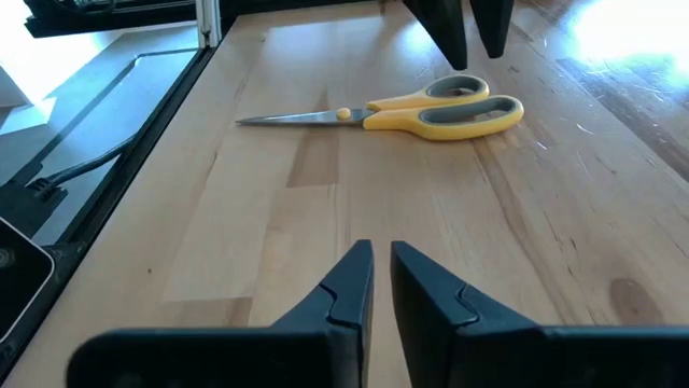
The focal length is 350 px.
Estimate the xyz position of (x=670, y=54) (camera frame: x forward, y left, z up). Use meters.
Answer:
(0.276, -0.252, 0.112)

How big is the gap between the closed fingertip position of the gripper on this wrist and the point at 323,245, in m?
0.07

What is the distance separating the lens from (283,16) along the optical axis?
0.44 metres

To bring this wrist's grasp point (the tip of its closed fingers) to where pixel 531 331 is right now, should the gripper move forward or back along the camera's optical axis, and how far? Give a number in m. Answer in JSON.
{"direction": "back", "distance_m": 0.068}

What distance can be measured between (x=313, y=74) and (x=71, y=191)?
0.645 feet

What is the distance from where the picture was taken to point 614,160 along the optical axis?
0.19 meters

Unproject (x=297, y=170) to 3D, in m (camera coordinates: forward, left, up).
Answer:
(0.212, 0.033, 0.015)

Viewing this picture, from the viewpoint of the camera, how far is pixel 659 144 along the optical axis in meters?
0.20

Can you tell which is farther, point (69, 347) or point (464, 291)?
point (69, 347)

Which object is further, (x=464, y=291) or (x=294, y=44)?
(x=294, y=44)

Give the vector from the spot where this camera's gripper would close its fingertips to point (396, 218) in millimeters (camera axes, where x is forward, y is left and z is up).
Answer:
(68, -12, 7)

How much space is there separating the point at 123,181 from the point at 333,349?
0.772 ft

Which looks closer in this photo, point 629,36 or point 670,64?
point 670,64

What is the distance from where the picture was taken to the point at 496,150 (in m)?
0.21

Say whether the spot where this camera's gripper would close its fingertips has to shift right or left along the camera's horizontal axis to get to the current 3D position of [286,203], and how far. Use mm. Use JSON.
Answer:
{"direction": "left", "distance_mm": 46}

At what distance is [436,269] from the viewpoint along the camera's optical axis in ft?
0.27

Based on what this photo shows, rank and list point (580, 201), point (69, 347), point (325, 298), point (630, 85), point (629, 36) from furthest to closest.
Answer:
point (629, 36) → point (630, 85) → point (580, 201) → point (69, 347) → point (325, 298)

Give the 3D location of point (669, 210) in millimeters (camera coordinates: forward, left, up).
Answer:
(166, -151, -7)

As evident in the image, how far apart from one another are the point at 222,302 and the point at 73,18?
0.52 metres

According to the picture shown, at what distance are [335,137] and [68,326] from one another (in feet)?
0.56

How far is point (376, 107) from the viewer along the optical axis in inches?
9.54

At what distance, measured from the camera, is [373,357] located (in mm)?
129

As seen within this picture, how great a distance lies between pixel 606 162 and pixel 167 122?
11.75 inches

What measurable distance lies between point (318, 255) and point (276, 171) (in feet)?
0.23

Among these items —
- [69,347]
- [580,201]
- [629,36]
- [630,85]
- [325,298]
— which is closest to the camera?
[325,298]

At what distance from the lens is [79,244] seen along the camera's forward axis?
180 millimetres

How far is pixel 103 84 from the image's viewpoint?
34.5cm
